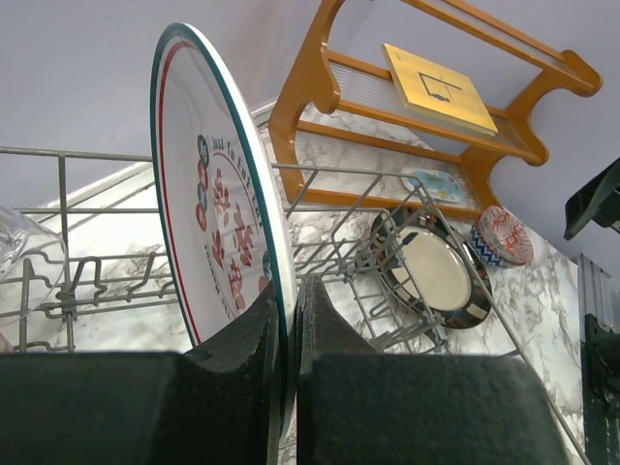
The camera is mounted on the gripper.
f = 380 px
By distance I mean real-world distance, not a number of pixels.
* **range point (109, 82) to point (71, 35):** 68 mm
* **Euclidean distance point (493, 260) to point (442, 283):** 135 mm
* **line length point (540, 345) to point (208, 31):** 697 mm
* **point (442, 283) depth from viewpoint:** 595 mm
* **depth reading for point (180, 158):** 203 mm
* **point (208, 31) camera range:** 443 mm
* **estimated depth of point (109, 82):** 372 mm
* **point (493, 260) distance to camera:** 662 mm
